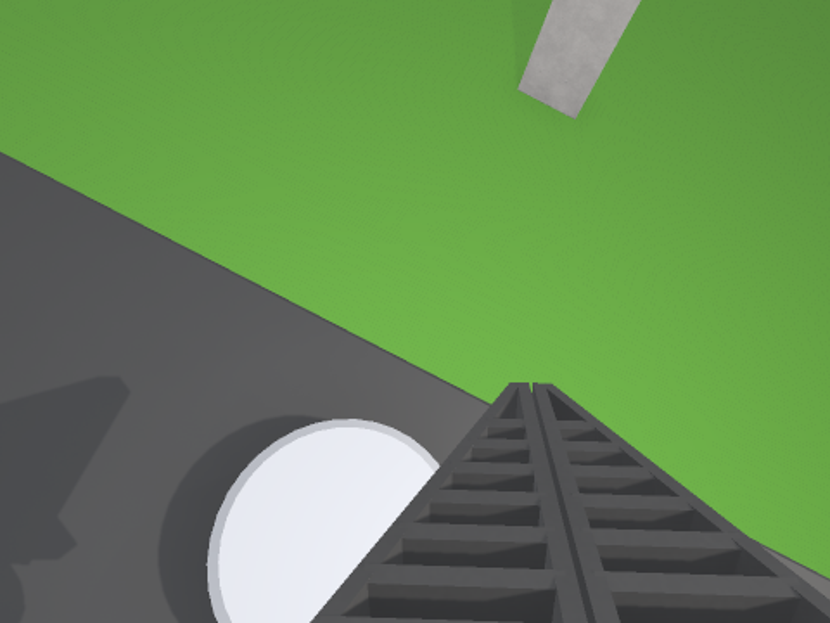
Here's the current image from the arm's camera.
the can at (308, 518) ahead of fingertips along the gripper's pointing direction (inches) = 2
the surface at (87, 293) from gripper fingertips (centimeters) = 22
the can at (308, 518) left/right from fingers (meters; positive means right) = -0.06
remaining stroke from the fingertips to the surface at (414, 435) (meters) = 0.11
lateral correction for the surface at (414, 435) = left
